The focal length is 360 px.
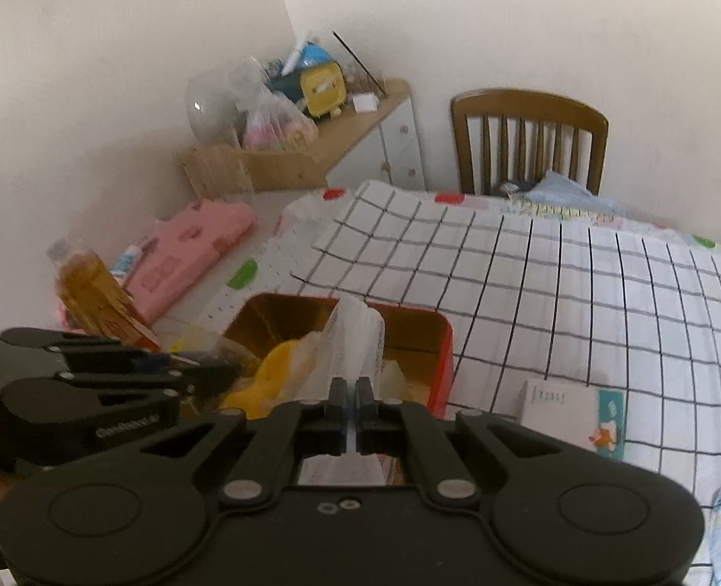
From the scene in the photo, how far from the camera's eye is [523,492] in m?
0.052

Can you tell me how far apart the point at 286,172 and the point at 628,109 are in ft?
3.198

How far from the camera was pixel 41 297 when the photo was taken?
464 mm

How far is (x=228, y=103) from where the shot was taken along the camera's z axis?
2.073 feet

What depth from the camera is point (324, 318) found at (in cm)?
31.8

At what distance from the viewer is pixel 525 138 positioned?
913 millimetres

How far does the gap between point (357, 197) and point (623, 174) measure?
950mm

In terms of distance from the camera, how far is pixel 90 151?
50.9 cm

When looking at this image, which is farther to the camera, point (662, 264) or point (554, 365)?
point (662, 264)

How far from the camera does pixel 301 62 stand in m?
0.873

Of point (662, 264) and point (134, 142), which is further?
point (134, 142)

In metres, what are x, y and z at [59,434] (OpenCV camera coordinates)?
(-0.113, 0.052, 0.093)

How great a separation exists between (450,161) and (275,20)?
739 millimetres

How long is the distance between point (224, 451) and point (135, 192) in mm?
745

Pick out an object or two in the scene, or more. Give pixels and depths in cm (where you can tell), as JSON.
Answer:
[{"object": "white mesh pouch", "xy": [354, 339]}, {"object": "tissue pack", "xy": [573, 417], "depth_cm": 21.7}]

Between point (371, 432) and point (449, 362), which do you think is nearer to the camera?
point (371, 432)

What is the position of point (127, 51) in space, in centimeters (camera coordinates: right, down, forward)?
(-47.9, -50.8, 50.9)

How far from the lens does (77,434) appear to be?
9.9 cm
